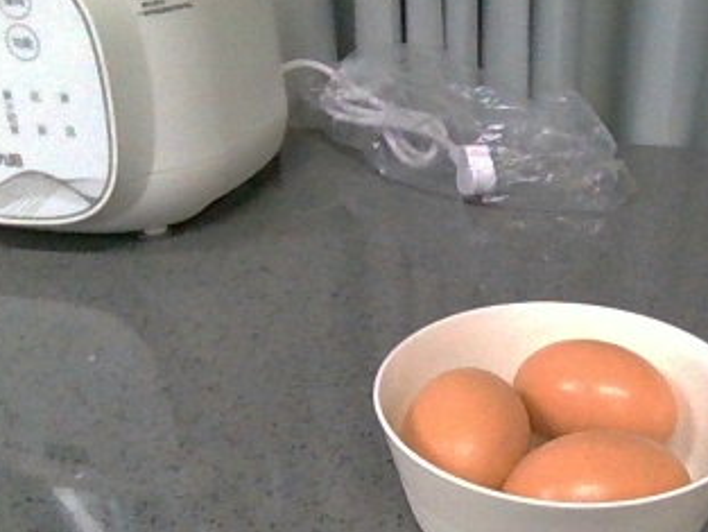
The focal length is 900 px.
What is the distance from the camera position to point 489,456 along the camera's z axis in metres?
0.27

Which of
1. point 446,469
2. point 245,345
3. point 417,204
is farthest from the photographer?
point 417,204

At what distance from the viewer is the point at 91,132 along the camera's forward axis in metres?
0.47

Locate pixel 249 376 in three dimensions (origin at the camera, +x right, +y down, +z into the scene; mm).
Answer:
(-44, 48, 388)

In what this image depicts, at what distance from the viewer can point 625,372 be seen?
0.29m

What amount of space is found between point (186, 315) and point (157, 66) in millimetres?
128

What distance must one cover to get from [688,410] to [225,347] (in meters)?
0.21

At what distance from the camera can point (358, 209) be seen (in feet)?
1.88

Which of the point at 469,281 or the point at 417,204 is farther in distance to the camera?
the point at 417,204

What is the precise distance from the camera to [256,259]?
50.6 centimetres

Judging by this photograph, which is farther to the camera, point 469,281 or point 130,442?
point 469,281

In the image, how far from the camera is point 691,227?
1.731ft

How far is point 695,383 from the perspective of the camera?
29.3cm

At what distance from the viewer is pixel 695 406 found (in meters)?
0.29

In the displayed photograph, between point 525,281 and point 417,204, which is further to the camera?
point 417,204

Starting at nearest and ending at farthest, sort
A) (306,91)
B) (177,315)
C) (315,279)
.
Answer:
(177,315) → (315,279) → (306,91)

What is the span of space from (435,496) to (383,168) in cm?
39.9

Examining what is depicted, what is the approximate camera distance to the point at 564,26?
0.66m

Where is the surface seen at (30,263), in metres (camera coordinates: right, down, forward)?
(-0.173, 0.000, 0.510)

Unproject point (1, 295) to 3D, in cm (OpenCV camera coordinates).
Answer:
(-17.6, 1.6, 47.5)

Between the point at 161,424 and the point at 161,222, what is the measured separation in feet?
0.62

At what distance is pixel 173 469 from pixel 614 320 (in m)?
0.17

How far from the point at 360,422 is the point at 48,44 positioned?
24.3 centimetres
